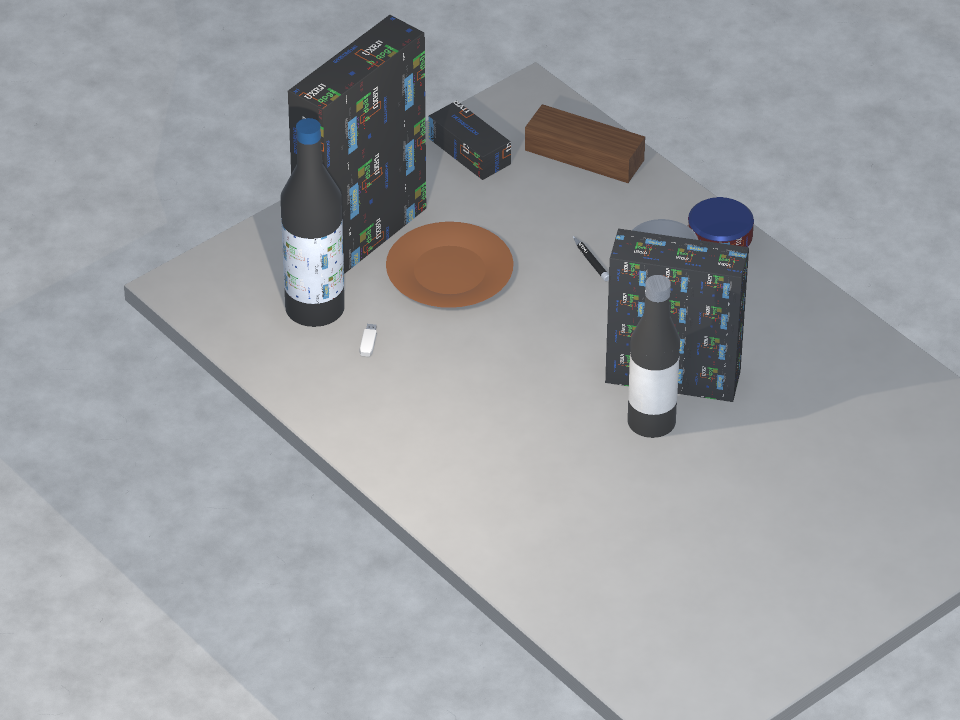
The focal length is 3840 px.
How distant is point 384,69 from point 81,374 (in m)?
1.074

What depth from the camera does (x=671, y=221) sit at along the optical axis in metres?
4.841

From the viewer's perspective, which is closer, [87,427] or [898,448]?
[898,448]

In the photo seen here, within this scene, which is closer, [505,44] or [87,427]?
[87,427]

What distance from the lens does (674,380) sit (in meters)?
4.674

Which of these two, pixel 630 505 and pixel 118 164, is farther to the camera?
pixel 118 164

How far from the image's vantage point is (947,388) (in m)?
4.789

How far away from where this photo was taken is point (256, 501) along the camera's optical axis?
5486mm

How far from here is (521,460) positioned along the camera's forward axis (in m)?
4.696

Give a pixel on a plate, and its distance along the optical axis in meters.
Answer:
(449, 264), 4.946 meters

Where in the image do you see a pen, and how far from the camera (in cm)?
[592,259], 494.5 cm

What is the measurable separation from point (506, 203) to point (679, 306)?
439 millimetres

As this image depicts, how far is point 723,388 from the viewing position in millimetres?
4756

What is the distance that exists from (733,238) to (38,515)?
1153 millimetres

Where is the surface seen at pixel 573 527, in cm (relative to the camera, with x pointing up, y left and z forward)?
(-20.1, -11.2, 461.4)

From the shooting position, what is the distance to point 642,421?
470.9 centimetres

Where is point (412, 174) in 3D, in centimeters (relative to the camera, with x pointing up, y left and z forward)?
(24.0, 8.7, 496.0)

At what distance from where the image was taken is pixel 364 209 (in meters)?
4.904

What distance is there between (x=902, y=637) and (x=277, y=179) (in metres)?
1.797
